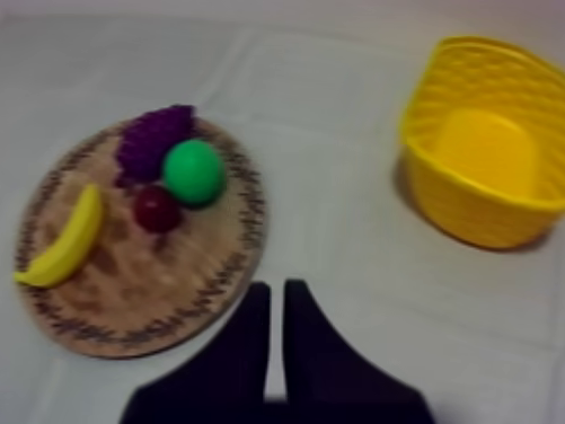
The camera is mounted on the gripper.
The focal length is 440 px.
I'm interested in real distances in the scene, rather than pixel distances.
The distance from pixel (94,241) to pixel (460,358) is 15 inches.
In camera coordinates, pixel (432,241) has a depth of 16 inches.
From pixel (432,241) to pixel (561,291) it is 6 inches.
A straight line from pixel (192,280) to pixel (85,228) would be 5 inches long.
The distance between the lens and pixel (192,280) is 16 inches.
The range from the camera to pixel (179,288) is 16 inches.
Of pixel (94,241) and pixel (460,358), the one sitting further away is pixel (94,241).
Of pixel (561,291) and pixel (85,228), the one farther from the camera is pixel (85,228).
